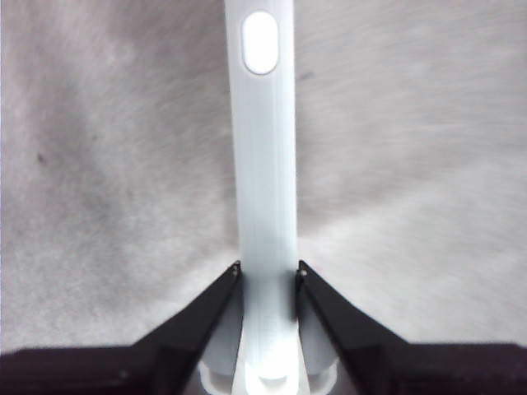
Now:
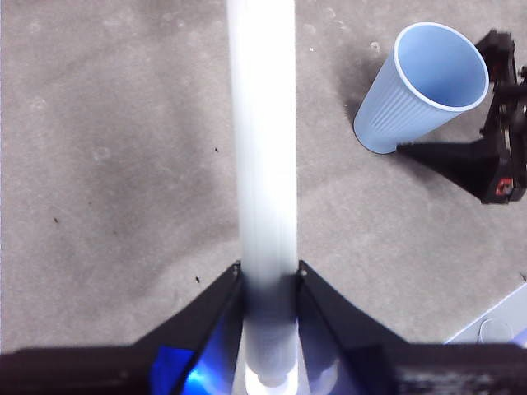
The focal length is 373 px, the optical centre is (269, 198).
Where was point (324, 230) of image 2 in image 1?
[448, 238]
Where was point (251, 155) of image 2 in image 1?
moved
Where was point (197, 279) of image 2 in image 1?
hidden
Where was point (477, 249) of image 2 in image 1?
out of view
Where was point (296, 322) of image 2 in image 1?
moved
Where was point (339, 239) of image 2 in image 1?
[468, 257]
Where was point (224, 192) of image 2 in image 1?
[305, 152]
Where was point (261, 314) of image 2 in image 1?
moved
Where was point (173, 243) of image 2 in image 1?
[215, 224]
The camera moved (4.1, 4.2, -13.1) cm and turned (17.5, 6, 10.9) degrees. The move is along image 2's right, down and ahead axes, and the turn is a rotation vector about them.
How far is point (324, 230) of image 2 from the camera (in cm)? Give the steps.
Match in image 1: (448, 238)
Lens distortion: small
Corrected for the turn = (448, 238) rotated by (-17.5, -6, -10.9) degrees = (428, 322)
Disparity in x = 428 - 324 = 104 px
Pixels from centre = 428 - 269 = 159 px
Depth = (focal length × move right - pixels from centre × move ahead) / disparity = (373 × 4.1 - 159 × (-13.1)) / 104 = (1529.3 - (-2082.9)) / 104 = 3612.2 / 104 = 34.7 cm
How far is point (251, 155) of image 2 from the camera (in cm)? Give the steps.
Match in image 1: it moved, so can't triangulate
Depth ≈ 10.7 cm
